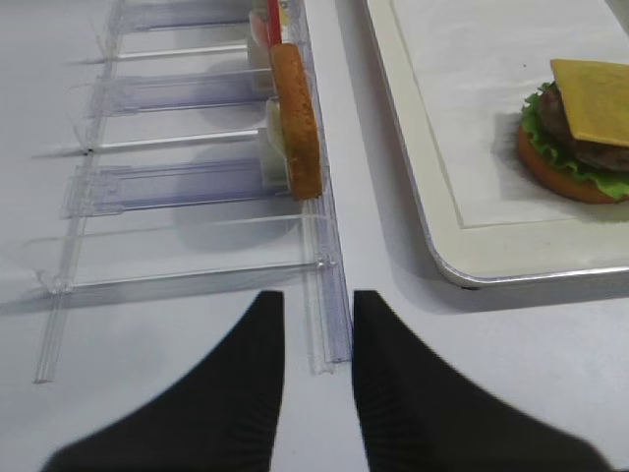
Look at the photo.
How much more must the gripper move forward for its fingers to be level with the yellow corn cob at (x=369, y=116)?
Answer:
No yellow corn cob in this image.
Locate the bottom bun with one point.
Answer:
(x=565, y=183)
